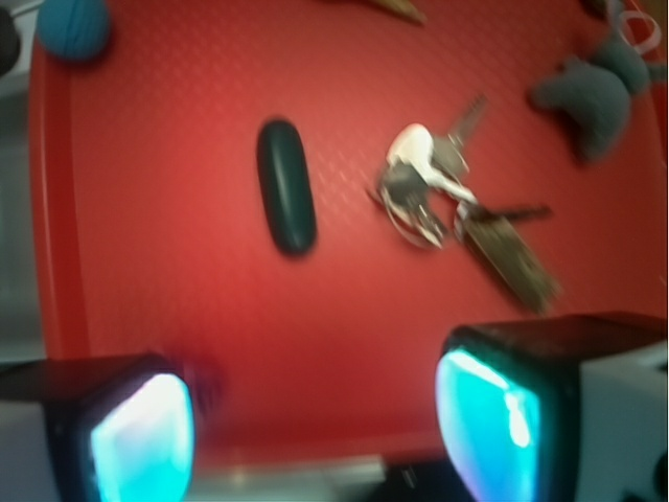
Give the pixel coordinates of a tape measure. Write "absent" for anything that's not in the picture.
absent

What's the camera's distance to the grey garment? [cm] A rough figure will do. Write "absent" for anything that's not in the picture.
absent

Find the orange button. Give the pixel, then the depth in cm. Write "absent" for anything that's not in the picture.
absent

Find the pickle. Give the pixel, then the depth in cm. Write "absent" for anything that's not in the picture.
<284, 185>, 18 cm

